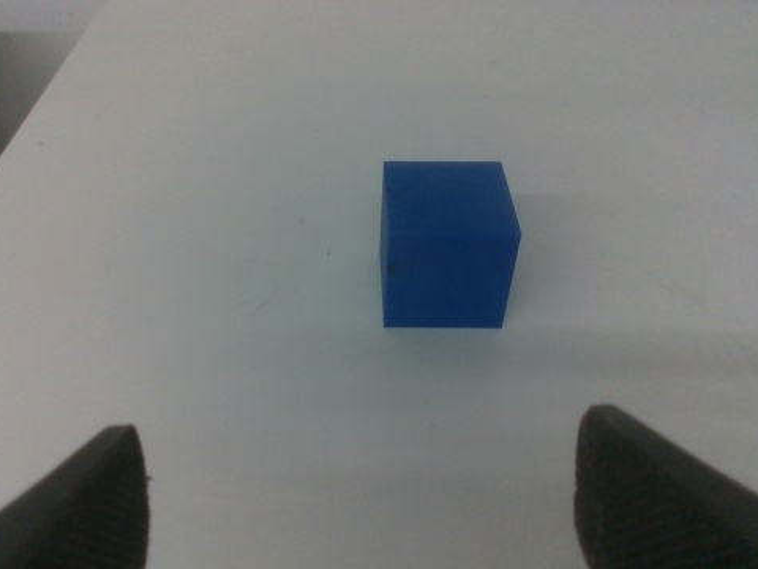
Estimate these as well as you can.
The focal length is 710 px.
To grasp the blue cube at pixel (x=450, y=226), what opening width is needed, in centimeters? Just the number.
4.9

